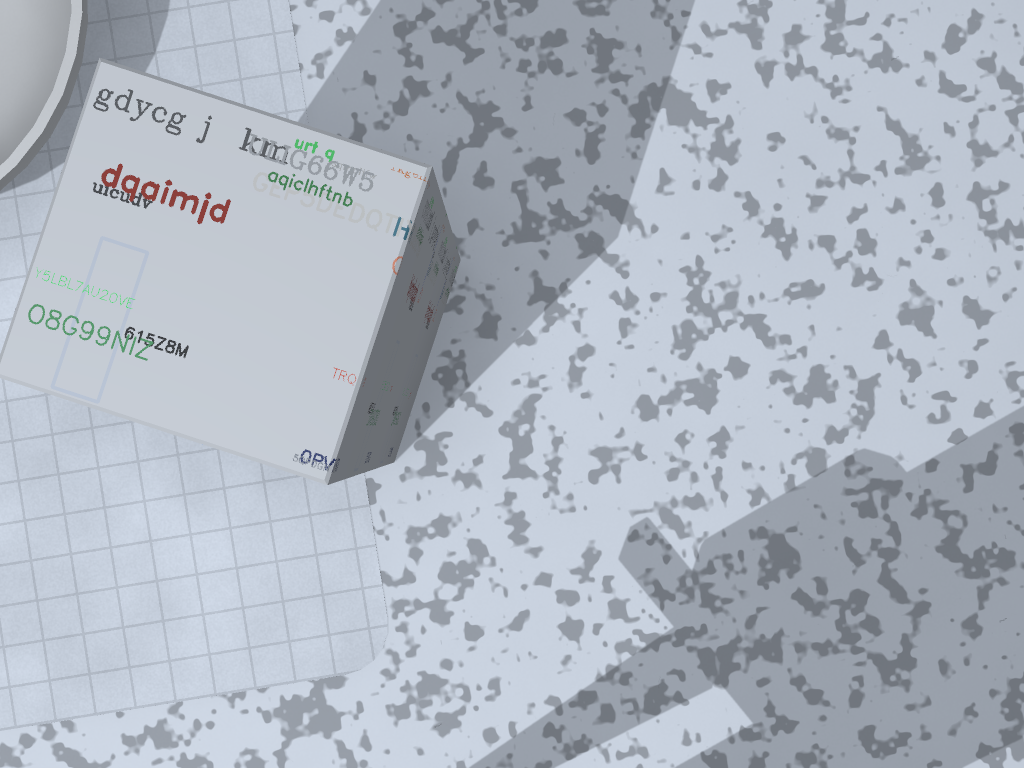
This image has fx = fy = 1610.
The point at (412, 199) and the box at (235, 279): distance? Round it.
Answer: 0.04 m
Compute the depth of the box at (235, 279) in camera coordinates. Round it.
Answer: 0.32 m
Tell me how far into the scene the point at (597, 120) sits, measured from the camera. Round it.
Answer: 0.50 m
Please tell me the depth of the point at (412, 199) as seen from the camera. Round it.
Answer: 0.32 m
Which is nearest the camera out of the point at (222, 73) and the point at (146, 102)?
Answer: The point at (146, 102)
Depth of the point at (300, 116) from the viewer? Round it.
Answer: 0.50 m
